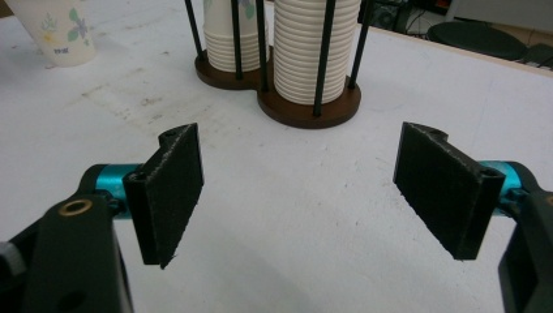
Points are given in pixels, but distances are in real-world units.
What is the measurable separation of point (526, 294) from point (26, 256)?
0.368ft

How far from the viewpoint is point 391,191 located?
0.209 m

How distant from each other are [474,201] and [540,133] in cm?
27.0

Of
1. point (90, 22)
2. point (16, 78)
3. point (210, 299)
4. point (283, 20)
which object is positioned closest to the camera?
point (210, 299)

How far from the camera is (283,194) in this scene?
207 mm

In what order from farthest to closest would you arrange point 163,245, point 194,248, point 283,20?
point 283,20, point 194,248, point 163,245

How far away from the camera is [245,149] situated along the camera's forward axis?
0.241 meters

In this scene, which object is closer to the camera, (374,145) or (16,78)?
(374,145)

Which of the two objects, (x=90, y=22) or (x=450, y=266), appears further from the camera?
(x=90, y=22)

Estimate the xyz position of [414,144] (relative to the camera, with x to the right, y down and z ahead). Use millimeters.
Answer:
(51, -5, 103)

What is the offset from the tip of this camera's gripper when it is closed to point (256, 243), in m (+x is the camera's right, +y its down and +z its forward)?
(-0.021, 0.047, 0.067)

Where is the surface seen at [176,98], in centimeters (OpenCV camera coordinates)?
(-10.3, -6.1, 29.6)

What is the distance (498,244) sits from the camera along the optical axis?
17.9cm

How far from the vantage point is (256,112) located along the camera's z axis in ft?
0.913

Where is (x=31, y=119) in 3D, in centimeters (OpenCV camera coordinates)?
(-23.3, -3.6, 26.9)

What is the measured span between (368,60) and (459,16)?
1.835 meters

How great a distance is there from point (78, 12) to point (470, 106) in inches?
17.33

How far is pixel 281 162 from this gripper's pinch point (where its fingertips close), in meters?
0.118

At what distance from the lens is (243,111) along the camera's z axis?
10.99 inches

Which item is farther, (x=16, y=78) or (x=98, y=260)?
(x=16, y=78)

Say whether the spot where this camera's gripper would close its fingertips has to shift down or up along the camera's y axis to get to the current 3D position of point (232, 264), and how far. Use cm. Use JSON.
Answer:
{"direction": "down", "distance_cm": 5.6}

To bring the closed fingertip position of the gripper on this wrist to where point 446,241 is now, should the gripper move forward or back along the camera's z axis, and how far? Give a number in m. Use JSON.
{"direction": "back", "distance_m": 0.026}

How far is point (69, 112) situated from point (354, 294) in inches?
11.75

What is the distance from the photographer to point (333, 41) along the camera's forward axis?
0.227m

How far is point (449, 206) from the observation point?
8.5cm

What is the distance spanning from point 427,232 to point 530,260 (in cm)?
13.4

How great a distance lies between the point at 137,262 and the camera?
6.68 inches
